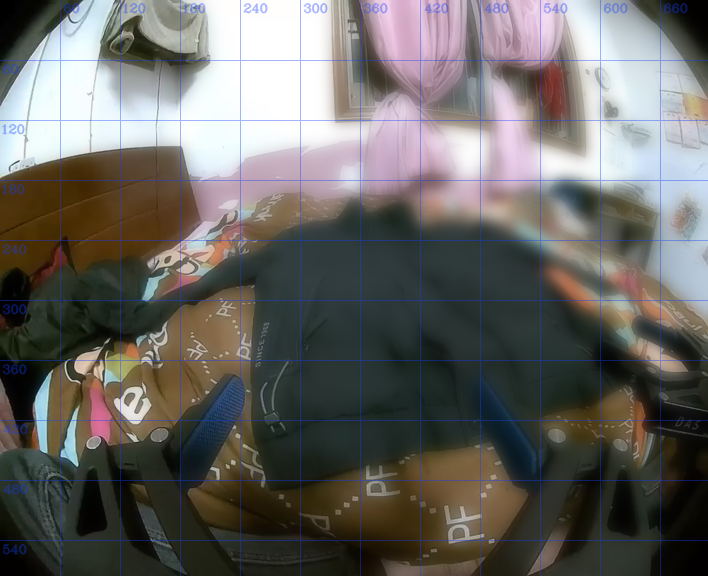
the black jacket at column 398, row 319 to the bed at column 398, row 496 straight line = 170 millimetres.
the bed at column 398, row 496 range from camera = 155 millimetres.
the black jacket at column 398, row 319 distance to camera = 274 millimetres.
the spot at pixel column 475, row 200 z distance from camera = 1392 millimetres.
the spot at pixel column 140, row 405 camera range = 190 millimetres.
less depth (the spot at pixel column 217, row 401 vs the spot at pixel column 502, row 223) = The spot at pixel column 217, row 401.
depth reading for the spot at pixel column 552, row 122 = 1164 millimetres.
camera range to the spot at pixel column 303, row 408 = 180 millimetres.
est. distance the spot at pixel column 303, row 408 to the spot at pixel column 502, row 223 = 1185 millimetres.
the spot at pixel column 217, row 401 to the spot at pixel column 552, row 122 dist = 2143 millimetres.
